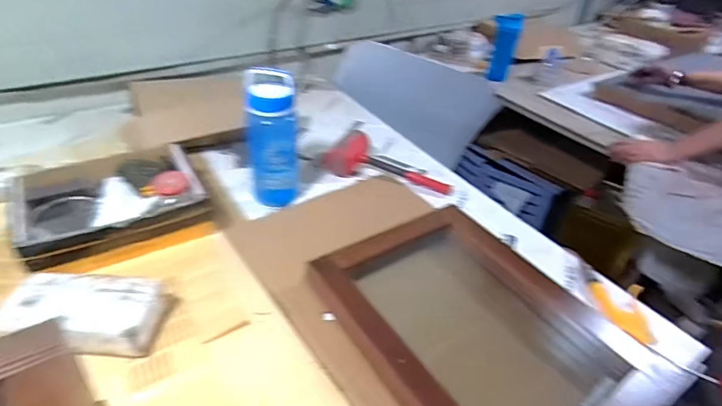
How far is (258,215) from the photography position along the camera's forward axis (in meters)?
0.939

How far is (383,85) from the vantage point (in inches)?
63.59

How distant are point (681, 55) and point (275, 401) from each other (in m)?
2.291

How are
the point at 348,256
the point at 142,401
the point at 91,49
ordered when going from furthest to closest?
the point at 91,49, the point at 348,256, the point at 142,401

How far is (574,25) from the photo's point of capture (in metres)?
2.465

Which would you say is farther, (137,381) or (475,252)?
(475,252)

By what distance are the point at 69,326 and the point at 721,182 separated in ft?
4.836

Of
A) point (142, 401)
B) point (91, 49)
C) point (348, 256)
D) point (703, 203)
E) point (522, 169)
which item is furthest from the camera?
point (522, 169)

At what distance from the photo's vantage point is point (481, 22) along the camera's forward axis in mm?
2005

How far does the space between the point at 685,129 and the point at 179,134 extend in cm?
142.3

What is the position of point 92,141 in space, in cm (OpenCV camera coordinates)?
(-65.4, -14.9, 106.3)

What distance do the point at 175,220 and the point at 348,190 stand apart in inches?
15.52

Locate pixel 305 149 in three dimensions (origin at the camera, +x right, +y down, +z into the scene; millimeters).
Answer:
(-153, -146, 1196)

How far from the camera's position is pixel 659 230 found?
1212 millimetres

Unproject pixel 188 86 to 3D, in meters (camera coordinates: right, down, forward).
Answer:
(-0.447, -0.303, 1.136)

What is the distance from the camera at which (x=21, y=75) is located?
3.976ft

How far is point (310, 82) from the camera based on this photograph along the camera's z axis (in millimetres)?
1574

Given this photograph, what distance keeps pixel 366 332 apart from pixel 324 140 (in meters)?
0.697

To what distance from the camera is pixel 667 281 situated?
1.622m

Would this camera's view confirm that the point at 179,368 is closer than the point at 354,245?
Yes

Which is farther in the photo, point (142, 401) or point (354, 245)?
point (354, 245)

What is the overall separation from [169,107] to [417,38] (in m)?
1.097

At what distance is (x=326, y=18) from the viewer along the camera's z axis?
4.868 feet
